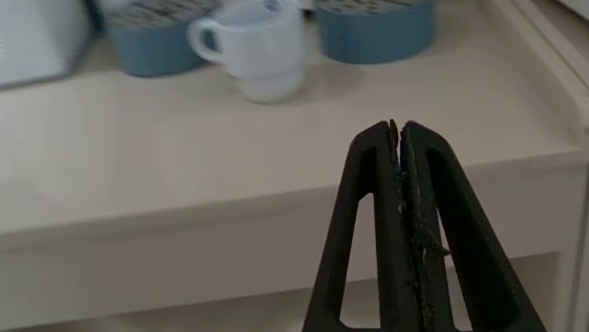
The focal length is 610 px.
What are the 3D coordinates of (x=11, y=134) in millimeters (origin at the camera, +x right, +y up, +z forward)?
(-253, 29, 573)

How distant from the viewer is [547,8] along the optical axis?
598mm

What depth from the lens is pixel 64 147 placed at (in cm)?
53.6

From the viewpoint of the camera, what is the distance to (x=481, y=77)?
515mm

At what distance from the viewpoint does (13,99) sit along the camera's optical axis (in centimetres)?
63.8

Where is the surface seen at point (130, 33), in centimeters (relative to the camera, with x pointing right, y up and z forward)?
(-15.9, 12.9, 61.5)

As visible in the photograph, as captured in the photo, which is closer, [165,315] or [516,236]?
[516,236]

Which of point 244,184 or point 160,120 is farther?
point 160,120

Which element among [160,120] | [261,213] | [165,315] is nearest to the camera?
[261,213]

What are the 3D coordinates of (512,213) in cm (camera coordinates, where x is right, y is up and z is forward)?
(16.4, -3.6, 44.5)

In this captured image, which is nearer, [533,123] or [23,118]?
[533,123]

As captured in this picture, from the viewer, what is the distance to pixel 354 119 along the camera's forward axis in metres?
0.49

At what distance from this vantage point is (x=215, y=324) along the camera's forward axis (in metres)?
0.72

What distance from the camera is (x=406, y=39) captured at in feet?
1.84

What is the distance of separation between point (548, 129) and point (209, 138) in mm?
265

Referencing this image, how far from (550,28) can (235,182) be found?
0.30 m

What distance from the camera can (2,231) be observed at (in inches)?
17.65

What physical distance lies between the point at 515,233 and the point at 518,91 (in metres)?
0.12

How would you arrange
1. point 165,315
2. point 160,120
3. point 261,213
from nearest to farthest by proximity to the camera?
point 261,213 → point 160,120 → point 165,315

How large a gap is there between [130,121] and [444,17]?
1.088 feet

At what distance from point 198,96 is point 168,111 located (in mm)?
33

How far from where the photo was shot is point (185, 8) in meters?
0.64

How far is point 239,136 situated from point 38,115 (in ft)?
0.72
